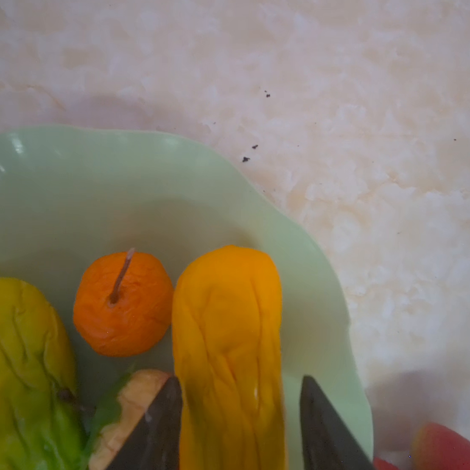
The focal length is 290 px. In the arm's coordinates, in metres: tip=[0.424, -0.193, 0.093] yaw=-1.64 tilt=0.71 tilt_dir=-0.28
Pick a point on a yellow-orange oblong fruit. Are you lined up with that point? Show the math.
Yellow-orange oblong fruit: pixel (228, 301)
Going straight down, the gripper lands at: (237, 393)
Offset right in the image ≈ -0.002 m
Offset up in the image ≈ 0.028 m
Image right, in the arm's axes = (cos(yaw), sin(yaw)) = (cos(-1.64), sin(-1.64)) = (-0.069, -0.998)
Image up, in the arm's axes = (-sin(yaw), cos(yaw)) = (0.998, -0.069)
Move = offset right · image right + offset up · image up = -0.002 · (-0.069, -0.998) + 0.028 · (0.998, -0.069) = (0.028, 0.000) m
Target = tip + move = (0.424, -0.193) + (0.028, 0.000) = (0.452, -0.193) m
Length of the move = √(0.028² + 0.000²) = 0.028 m
Lined up (within 0.02 m)? 0.028 ≥ 0.02, so no
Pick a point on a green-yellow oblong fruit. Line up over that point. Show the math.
Green-yellow oblong fruit: pixel (10, 434)
Going straight down, the gripper lands at: (237, 393)
Offset right in the image ≈ -0.085 m
Offset up in the image ≈ -0.019 m
Image right, in the arm's axes = (cos(yaw), sin(yaw)) = (cos(-1.64), sin(-1.64)) = (-0.069, -0.998)
Image up, in the arm's axes = (-sin(yaw), cos(yaw)) = (0.998, -0.069)
Move = offset right · image right + offset up · image up = -0.085 · (-0.069, -0.998) + (-0.019) · (0.998, -0.069) = (-0.013, 0.086) m
Target = tip + move = (0.424, -0.193) + (-0.013, 0.086) = (0.411, -0.107) m
Length of the move = √((-0.013)² + 0.086²) = 0.087 m
Already lined up (within 0.02 m)? 0.087 ≥ 0.02, so no
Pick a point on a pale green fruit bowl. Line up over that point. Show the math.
Pale green fruit bowl: pixel (47, 197)
Going straight down, the gripper lands at: (237, 393)
Offset right in the image ≈ -0.081 m
Offset up in the image ≈ 0.073 m
Image right, in the arm's axes = (cos(yaw), sin(yaw)) = (cos(-1.64), sin(-1.64)) = (-0.069, -0.998)
Image up, in the arm's axes = (-sin(yaw), cos(yaw)) = (0.998, -0.069)
Move = offset right · image right + offset up · image up = -0.081 · (-0.069, -0.998) + 0.073 · (0.998, -0.069) = (0.078, 0.076) m
Target = tip + move = (0.424, -0.193) + (0.078, 0.076) = (0.502, -0.117) m
Length of the move = √(0.078² + 0.076²) = 0.109 m
Already lined up (within 0.02 m)? 0.109 ≥ 0.02, so no
